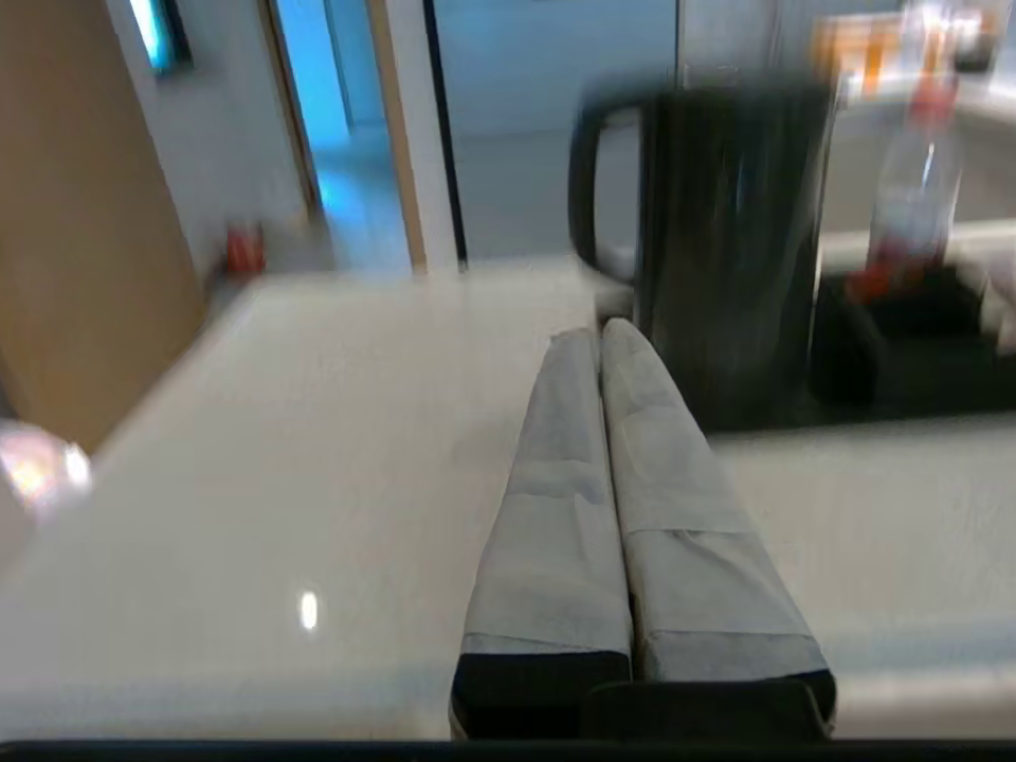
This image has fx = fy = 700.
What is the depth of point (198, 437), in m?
0.597
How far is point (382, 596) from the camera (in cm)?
42.4
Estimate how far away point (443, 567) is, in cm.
44.1
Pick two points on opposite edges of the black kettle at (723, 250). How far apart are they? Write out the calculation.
Physical span ≈ 18.7 cm
Edges: (570, 235), (815, 260)
Span in the image = √((815 − 570)² + (260 − 235)²) = 246 px
